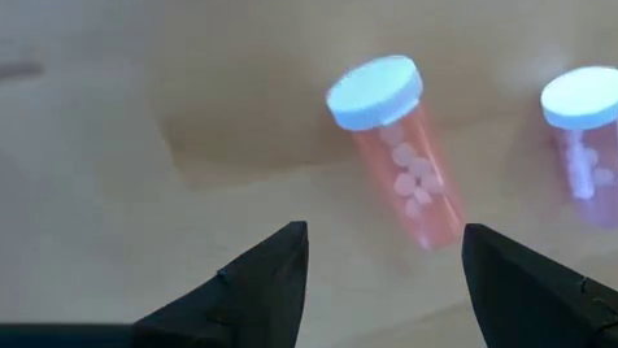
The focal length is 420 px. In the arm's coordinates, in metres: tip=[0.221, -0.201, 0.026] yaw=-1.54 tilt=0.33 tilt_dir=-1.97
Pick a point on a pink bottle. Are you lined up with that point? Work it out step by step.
Pink bottle: at (365, 108)
Where the gripper would land: (329, 141)
Gap right in the picture: about 0.007 m
Gap up in the picture: about 0.021 m
Picture right, in the arm's axes = (cos(yaw), sin(yaw)) = (cos(-1.54), sin(-1.54)) = (0.031, -1.000)
Picture up, in the arm's axes = (-sin(yaw), cos(yaw)) = (1.000, 0.031)
Move = gap right * picture right + gap up * picture up = 0.007 * (0.031, -1.000) + 0.021 * (1.000, 0.031) = (0.021, -0.006) m
Goal = tip + move = (0.221, -0.201) + (0.021, -0.006) = (0.242, -0.207) m
Distance to move = sqrt(0.021^2 + (-0.006)^2) = 0.022 m
Lined up (within 0.02 m)? 0.022 >= 0.02, so no
